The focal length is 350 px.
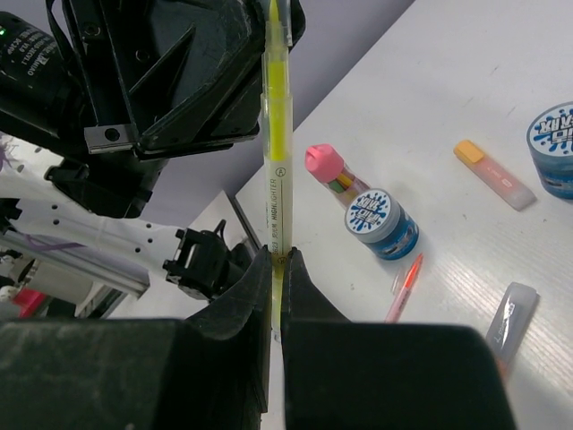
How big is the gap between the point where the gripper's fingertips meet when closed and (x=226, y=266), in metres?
0.378

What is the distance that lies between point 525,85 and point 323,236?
32.8cm

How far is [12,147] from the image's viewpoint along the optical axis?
315mm

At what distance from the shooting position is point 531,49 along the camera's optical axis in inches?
18.06

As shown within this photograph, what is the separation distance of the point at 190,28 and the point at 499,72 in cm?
49.4

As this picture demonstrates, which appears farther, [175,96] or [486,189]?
[486,189]

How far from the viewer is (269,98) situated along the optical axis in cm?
11.0

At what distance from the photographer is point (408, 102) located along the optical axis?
1.833ft

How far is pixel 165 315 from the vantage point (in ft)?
2.291

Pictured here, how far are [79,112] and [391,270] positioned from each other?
0.354 m

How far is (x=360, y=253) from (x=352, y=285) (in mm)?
46

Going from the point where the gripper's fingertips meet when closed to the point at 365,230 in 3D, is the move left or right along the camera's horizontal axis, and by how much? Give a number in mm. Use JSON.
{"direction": "right", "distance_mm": 85}

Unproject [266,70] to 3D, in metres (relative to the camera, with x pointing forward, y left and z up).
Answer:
(0.105, 0.008, 0.043)

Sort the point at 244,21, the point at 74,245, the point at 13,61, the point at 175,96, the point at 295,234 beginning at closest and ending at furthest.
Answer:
1. the point at 244,21
2. the point at 175,96
3. the point at 13,61
4. the point at 295,234
5. the point at 74,245

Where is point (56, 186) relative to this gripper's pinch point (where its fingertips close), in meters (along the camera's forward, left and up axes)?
(0.141, 0.192, 0.040)

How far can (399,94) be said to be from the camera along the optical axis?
0.584 meters

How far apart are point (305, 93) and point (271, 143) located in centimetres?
68.1

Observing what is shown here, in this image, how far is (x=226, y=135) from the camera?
6.35 inches

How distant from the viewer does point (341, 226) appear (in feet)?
1.698

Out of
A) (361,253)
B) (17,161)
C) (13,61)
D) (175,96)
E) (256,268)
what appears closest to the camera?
(256,268)

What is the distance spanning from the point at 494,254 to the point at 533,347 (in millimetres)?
93

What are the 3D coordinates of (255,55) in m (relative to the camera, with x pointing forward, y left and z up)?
(0.102, 0.011, 0.046)

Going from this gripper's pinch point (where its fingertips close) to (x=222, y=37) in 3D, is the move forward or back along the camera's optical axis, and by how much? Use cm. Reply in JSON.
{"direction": "back", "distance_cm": 4.5}

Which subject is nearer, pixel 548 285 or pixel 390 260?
pixel 548 285

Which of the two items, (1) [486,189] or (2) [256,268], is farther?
(1) [486,189]

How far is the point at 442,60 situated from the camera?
1.836 feet

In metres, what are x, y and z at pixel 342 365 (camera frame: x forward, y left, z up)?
(0.031, -0.004, -0.014)
